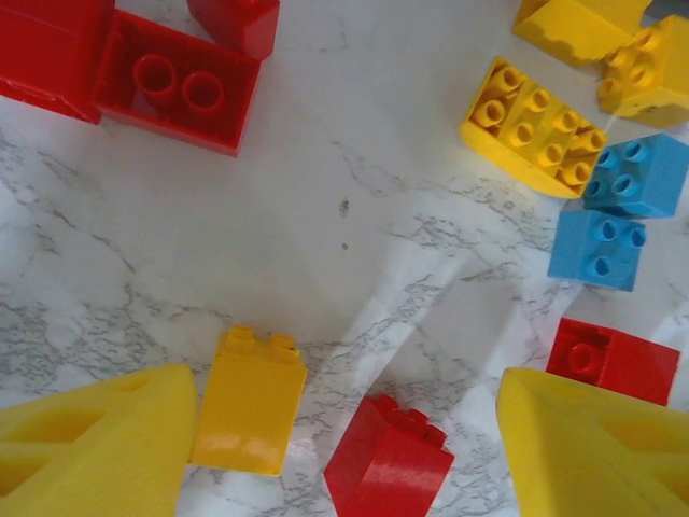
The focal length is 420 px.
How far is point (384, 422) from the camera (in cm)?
15.6
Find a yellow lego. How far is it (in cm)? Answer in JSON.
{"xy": [250, 404], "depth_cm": 14.1}
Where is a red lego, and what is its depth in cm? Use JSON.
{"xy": [389, 467], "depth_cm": 15.3}
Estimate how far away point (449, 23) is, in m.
0.18
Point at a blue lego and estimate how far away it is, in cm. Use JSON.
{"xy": [637, 180], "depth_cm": 17.9}
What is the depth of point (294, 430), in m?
0.18
